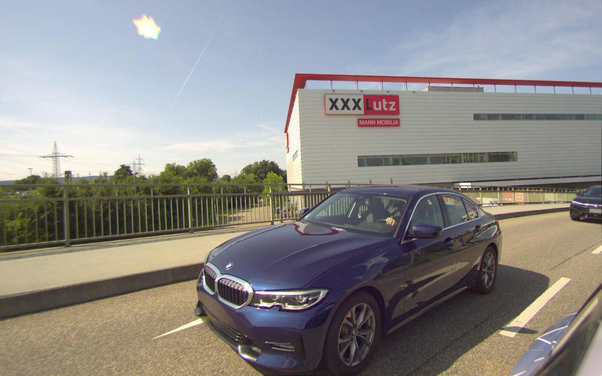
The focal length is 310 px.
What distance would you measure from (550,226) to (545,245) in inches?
174

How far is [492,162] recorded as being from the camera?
7753cm

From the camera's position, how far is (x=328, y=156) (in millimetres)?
69173

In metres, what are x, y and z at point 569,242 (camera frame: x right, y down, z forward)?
(6.98, 1.42, 7.96)

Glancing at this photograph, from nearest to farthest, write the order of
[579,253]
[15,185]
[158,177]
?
[15,185] < [579,253] < [158,177]

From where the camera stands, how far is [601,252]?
684 cm

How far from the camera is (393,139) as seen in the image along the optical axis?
237 ft

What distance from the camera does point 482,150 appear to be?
252 ft

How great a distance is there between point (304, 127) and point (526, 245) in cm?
6231

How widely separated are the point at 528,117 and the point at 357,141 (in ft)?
154

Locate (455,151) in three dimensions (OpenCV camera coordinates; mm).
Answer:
(38386, -7728, 75502)

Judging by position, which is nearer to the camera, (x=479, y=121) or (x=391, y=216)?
(x=391, y=216)

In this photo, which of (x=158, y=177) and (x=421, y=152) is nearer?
(x=158, y=177)

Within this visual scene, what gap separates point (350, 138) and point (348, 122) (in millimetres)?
3625

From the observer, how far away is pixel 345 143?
230 feet

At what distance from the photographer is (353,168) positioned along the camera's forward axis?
7031 centimetres

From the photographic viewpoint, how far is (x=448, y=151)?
246ft

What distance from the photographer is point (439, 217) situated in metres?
3.91

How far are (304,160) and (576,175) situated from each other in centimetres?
6757

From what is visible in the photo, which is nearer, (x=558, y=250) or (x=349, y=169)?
(x=558, y=250)

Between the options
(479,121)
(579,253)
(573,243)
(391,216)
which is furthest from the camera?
(479,121)

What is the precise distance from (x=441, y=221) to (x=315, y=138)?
65.6 metres

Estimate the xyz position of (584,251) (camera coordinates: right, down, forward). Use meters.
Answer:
(6.40, 1.43, 6.93)
